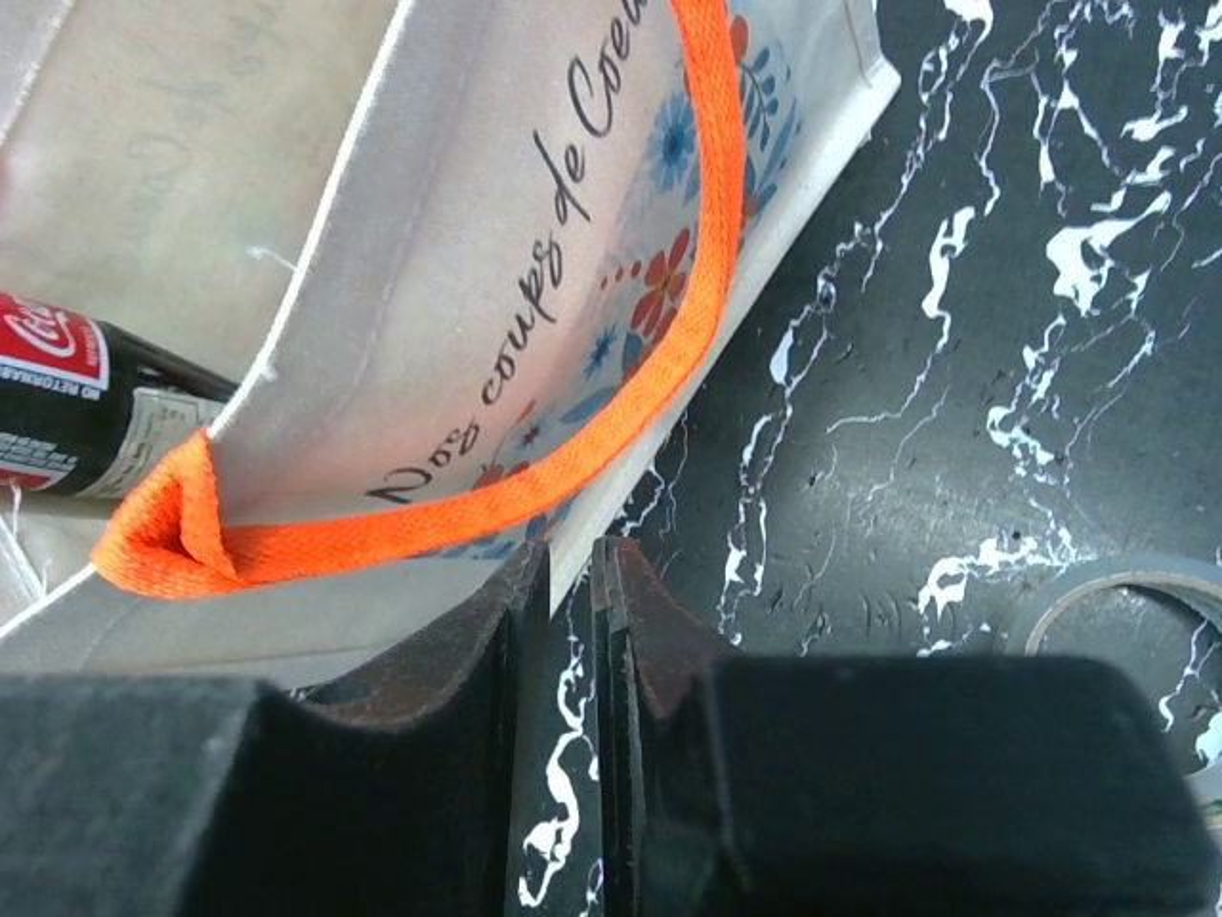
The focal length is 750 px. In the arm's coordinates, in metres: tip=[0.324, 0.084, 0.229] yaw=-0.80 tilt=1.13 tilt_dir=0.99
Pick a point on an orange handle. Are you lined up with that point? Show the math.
Orange handle: at (167, 545)
Spot straight below the gripper: (776, 591)
Offset right in the picture ≈ -0.071 m
Offset up in the picture ≈ 0.000 m
Picture right, in the arm's axes = (cos(yaw), sin(yaw)) = (cos(-0.80), sin(-0.80)) = (0.697, -0.717)
Picture up, in the arm's axes = (-sin(yaw), cos(yaw)) = (0.717, 0.697)
Move = offset right * picture right + offset up * picture up = -0.071 * (0.697, -0.717) + 0.000 * (0.717, 0.697) = (-0.049, 0.051) m
Goal = tip + move = (0.324, 0.084) + (-0.049, 0.051) = (0.275, 0.135) m
Distance to move = sqrt((-0.049)^2 + 0.051^2) = 0.071 m
Lined up (within 0.02 m)? 0.071 >= 0.02, so no
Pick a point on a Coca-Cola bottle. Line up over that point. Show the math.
Coca-Cola bottle: at (96, 402)
Spot straight below the gripper: (776, 591)
Offset right in the picture ≈ -0.164 m
Offset up in the picture ≈ 0.051 m
Picture right, in the arm's axes = (cos(yaw), sin(yaw)) = (cos(-0.80), sin(-0.80)) = (0.697, -0.717)
Picture up, in the arm's axes = (-sin(yaw), cos(yaw)) = (0.717, 0.697)
Move = offset right * picture right + offset up * picture up = -0.164 * (0.697, -0.717) + 0.051 * (0.717, 0.697) = (-0.078, 0.153) m
Goal = tip + move = (0.324, 0.084) + (-0.078, 0.153) = (0.246, 0.237) m
Distance to move = sqrt((-0.078)^2 + 0.153^2) = 0.172 m
Lined up to begin with (within 0.02 m)? 0.172 >= 0.02, so no
